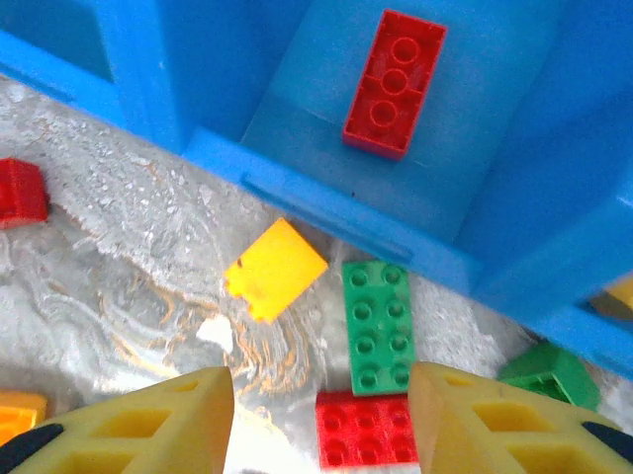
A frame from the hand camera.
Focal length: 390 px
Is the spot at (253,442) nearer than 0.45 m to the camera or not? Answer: Yes
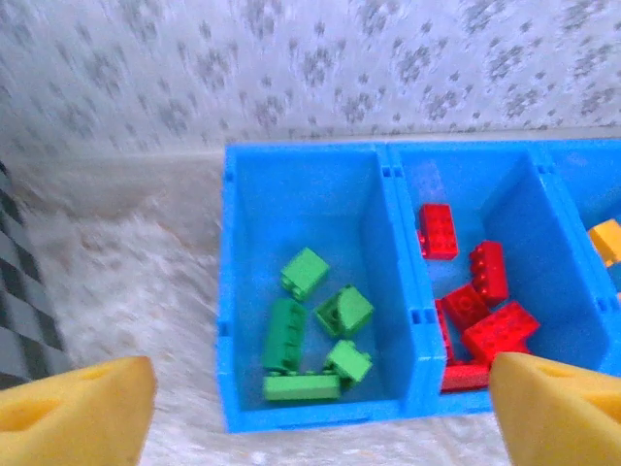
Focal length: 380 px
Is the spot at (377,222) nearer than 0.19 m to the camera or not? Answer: No
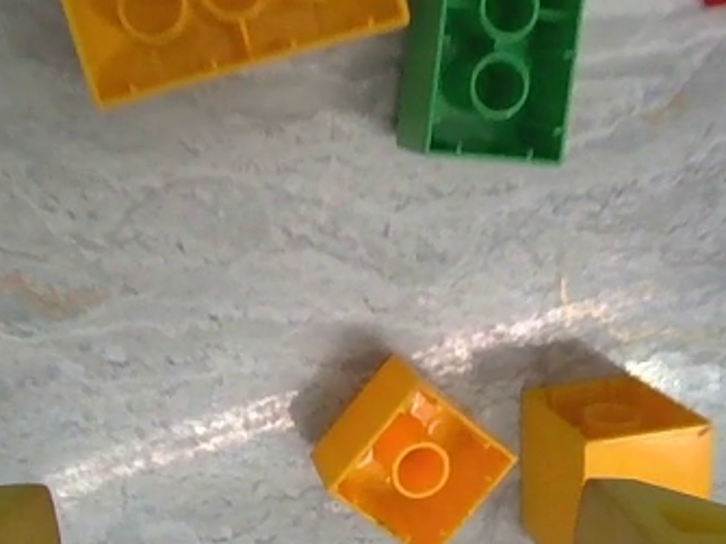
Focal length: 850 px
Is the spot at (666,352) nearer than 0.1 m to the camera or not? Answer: No
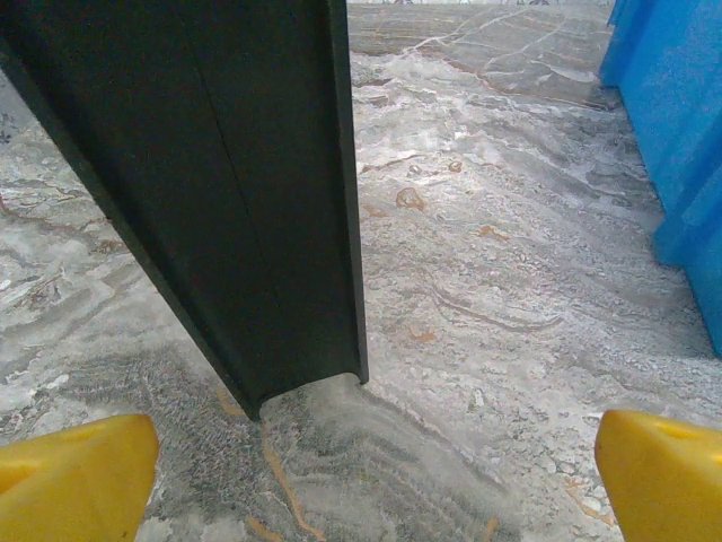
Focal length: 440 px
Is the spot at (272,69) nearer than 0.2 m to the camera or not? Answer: Yes
